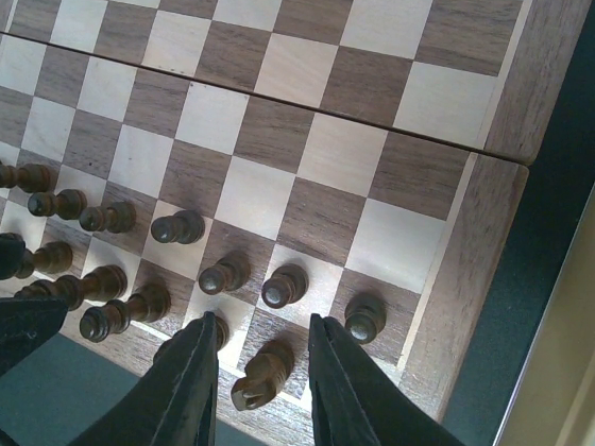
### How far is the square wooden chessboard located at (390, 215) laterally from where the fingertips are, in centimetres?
5.1 cm right.

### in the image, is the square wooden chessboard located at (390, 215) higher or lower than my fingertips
Higher.

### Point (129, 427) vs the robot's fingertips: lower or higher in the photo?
Lower.

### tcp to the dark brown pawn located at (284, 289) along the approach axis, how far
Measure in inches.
1.9 in.

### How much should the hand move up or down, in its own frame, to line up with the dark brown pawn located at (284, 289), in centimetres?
2.5 cm down.

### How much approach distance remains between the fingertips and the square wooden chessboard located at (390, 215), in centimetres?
7.4 cm.

